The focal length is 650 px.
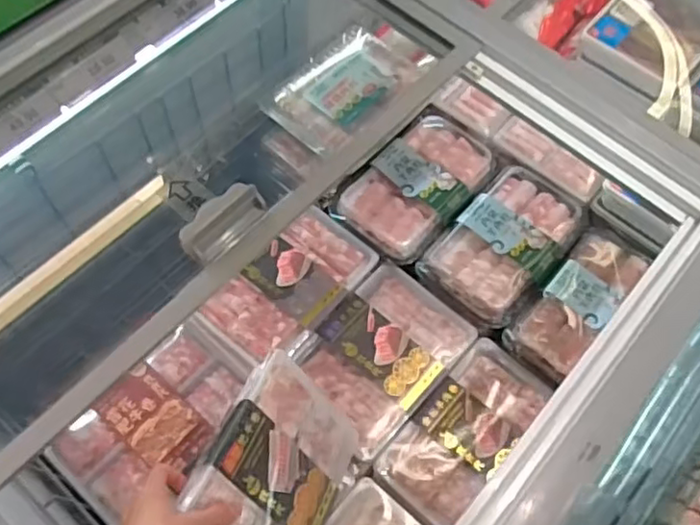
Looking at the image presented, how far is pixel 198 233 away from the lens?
22.70 inches

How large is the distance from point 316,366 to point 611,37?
28.66 inches

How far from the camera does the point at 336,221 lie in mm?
947

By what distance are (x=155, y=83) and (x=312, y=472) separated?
50.7 centimetres

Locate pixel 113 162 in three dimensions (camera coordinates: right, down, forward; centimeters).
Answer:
(-30.6, -13.0, 84.3)

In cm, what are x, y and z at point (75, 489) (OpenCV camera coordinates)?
(-34.4, 28.5, 81.5)

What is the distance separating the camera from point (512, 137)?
3.327ft

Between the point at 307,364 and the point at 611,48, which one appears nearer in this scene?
the point at 307,364

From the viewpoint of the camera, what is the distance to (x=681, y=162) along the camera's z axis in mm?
665

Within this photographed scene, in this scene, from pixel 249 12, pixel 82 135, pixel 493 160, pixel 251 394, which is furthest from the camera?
pixel 493 160

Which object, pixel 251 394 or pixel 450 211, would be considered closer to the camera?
pixel 251 394

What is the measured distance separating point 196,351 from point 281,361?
23.6 cm

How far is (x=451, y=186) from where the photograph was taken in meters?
0.95

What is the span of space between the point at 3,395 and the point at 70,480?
15.9 cm

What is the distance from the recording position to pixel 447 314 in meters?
0.91

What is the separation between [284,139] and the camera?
1.00 m

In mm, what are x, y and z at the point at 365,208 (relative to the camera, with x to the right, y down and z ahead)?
(23, -80, 955)

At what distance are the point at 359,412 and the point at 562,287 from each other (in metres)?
0.32

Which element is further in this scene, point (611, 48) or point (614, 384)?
point (611, 48)

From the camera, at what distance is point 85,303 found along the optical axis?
0.94 m

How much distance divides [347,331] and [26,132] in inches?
17.80

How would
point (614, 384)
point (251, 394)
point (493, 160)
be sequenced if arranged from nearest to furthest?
1. point (614, 384)
2. point (251, 394)
3. point (493, 160)

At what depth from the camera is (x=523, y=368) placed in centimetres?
84.1
